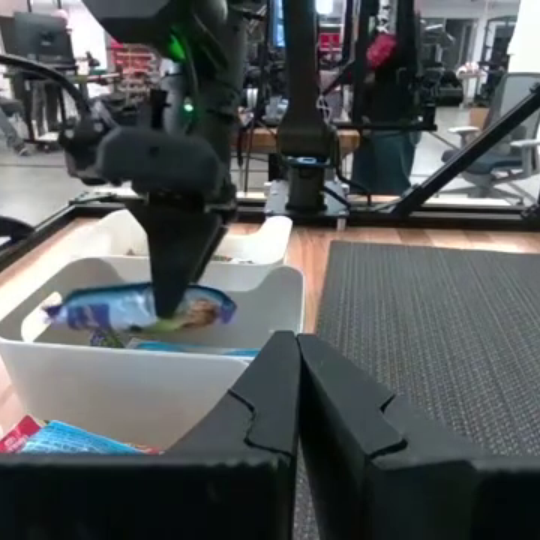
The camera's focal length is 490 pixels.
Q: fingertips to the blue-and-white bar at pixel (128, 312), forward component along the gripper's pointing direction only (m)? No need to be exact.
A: 0.20 m
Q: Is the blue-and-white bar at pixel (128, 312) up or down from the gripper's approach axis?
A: Down
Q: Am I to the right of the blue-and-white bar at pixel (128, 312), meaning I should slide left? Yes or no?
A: Yes
